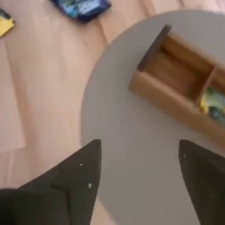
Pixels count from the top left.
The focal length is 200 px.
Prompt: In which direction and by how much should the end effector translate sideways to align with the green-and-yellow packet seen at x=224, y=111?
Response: right: 4.4 inches

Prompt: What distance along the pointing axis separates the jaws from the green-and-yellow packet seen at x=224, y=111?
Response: 5.4 inches

